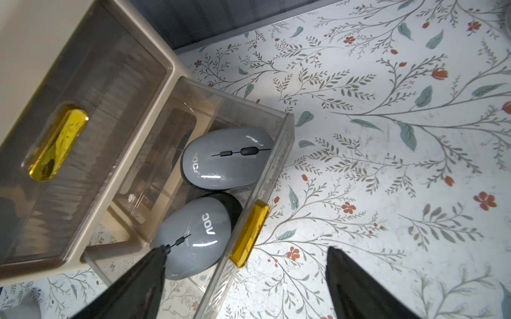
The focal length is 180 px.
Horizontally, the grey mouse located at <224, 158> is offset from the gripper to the left.
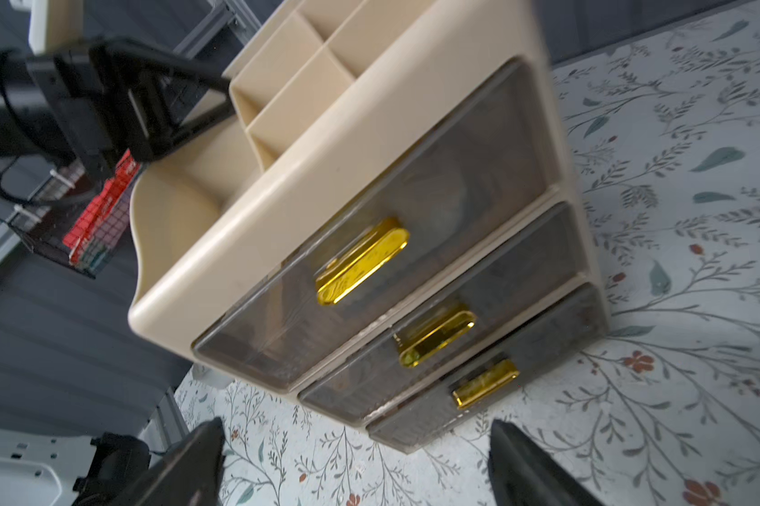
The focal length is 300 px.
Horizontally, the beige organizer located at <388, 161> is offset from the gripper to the right.
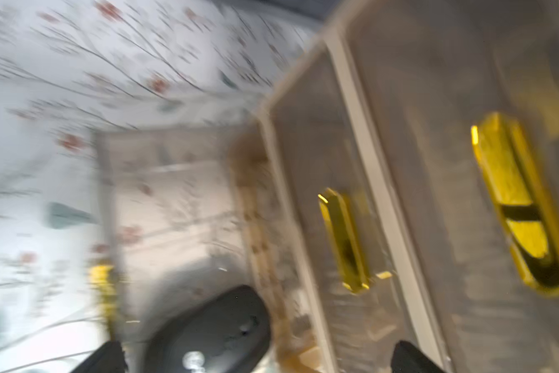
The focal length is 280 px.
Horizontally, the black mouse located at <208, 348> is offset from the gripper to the left.
